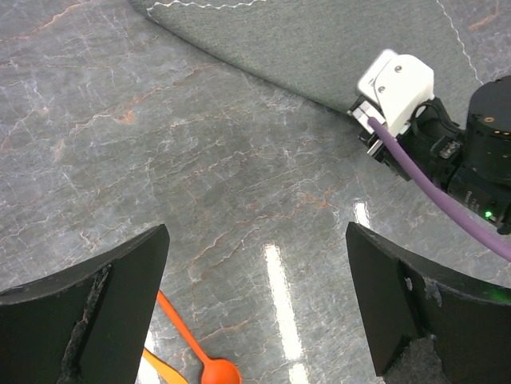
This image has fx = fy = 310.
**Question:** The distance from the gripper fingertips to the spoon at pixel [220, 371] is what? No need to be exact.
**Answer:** Roughly 0.26m

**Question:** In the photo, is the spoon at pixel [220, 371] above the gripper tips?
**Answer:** No

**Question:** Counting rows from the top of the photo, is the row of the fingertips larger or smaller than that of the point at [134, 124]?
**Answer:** Larger

